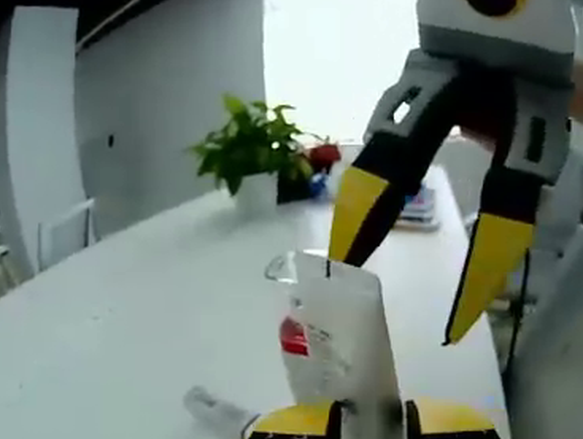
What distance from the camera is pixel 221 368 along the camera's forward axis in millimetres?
348

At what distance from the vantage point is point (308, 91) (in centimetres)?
226.4

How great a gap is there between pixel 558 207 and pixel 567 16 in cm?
147.8

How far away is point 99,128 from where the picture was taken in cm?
278.9

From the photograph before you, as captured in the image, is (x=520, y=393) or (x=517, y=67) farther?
(x=520, y=393)

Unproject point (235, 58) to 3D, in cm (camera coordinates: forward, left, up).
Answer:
(230.7, 46.4, 120.4)

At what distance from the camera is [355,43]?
2.10 metres

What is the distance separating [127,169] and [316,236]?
102.74 inches

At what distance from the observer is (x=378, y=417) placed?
0.309 ft

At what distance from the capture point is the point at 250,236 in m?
0.83

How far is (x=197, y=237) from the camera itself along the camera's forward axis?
0.90m

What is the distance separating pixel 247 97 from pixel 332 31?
30.44 inches

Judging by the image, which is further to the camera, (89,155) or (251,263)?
(89,155)

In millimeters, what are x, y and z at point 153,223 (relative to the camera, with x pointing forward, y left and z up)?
(1188, 522, -4)

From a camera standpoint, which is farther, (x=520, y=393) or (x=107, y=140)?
(x=107, y=140)

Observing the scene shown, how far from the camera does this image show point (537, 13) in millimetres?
92

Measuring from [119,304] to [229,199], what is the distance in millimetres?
891

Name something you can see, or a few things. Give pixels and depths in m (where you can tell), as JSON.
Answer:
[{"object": "potted plant", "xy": [253, 151], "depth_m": 0.956}, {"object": "white table", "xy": [75, 358]}, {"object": "small clear tube", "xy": [218, 411]}, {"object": "white pouch", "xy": [342, 358]}]
